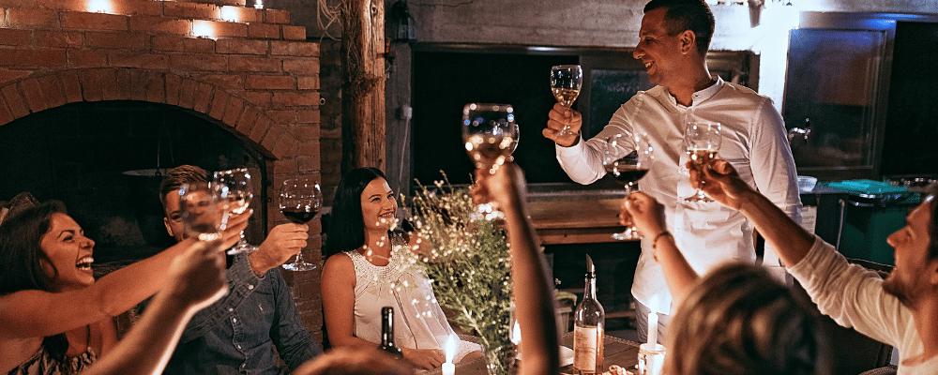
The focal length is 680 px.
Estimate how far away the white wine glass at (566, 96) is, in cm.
213.3
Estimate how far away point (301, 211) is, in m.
1.89
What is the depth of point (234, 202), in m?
1.46
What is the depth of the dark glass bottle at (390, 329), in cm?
184.7
